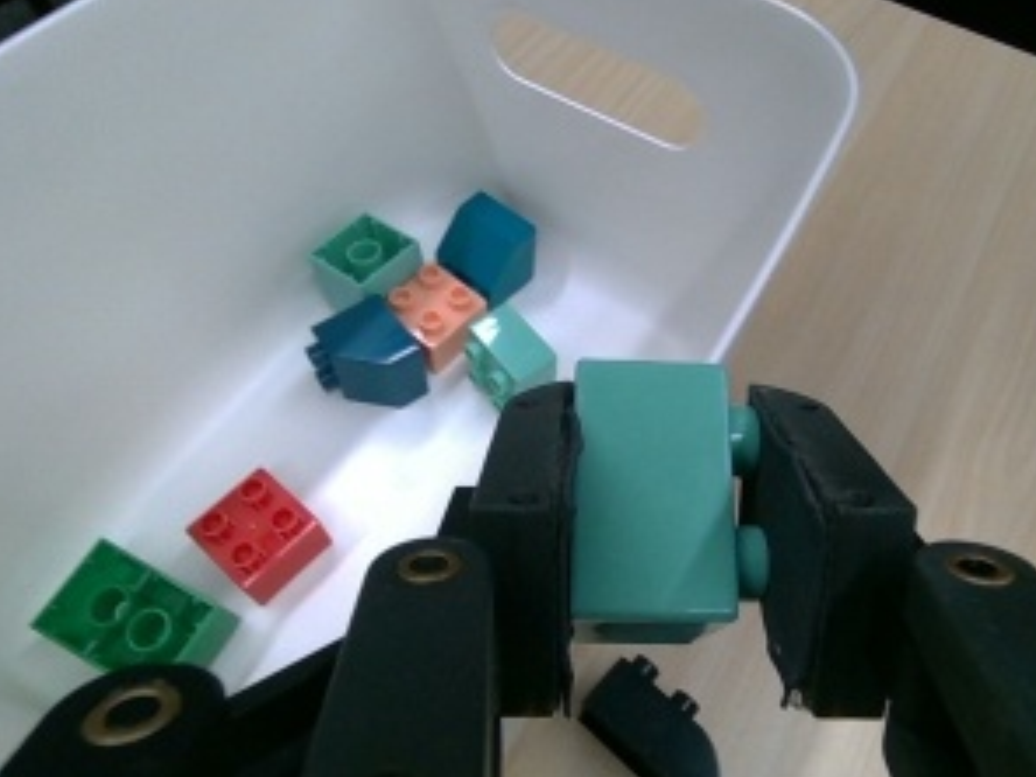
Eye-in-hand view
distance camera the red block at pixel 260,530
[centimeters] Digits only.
25.2

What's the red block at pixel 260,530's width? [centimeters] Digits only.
3.1

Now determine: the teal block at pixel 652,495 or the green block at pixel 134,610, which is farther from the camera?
green block

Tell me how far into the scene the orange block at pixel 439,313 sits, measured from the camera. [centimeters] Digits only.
29.5

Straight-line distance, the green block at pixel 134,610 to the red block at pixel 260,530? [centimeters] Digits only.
4.2

